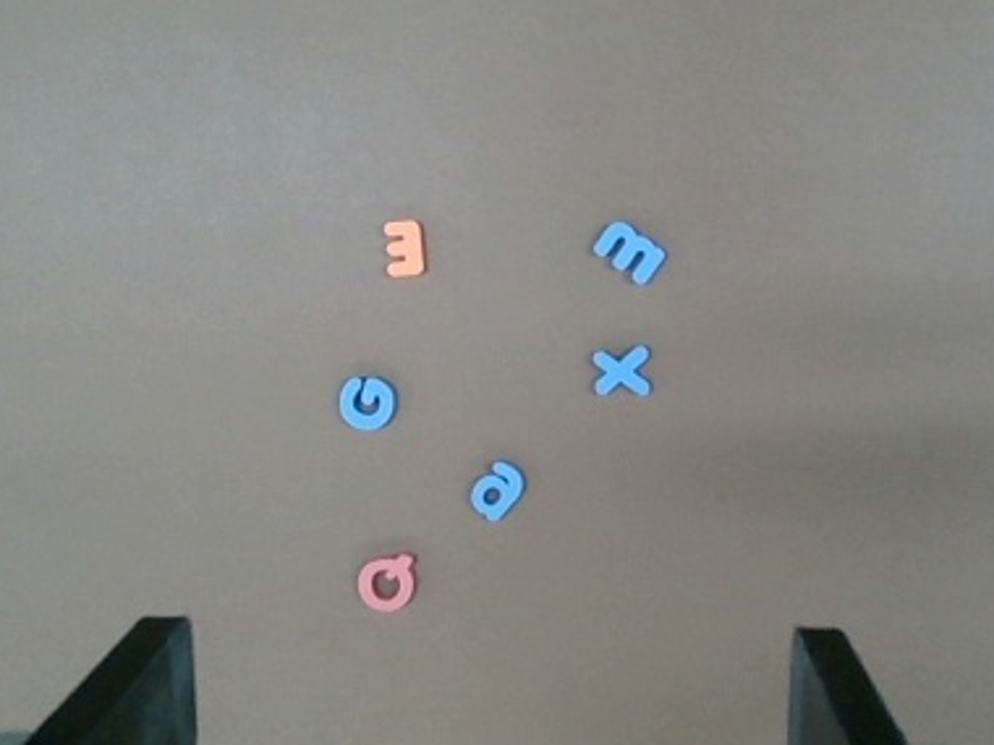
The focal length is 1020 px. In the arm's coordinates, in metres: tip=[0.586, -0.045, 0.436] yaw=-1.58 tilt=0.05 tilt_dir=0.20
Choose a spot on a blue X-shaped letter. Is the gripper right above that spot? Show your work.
Blue X-shaped letter: at (621, 372)
Going straight down, the gripper lands at: (550, 372)
Gap right in the image ≈ 0.041 m
Gap up in the image ≈ 0.000 m
Image right, in the arm's axes = (cos(yaw), sin(yaw)) = (cos(-1.58), sin(-1.58)) = (-0.009, -1.000)
Image up, in the arm's axes = (-sin(yaw), cos(yaw)) = (1.000, -0.009)
Move = gap right × image right + gap up × image up = 0.041 × (-0.009, -1.000) + 0.000 × (1.000, -0.009) = (0.000, -0.041) m
Target = tip + move = (0.586, -0.045) + (0.000, -0.041) = (0.586, -0.086) m
Length of the move = √(0.000² + (-0.041)²) = 0.041 m
Lined up (within 0.02 m)? 0.041 ≥ 0.02, so no
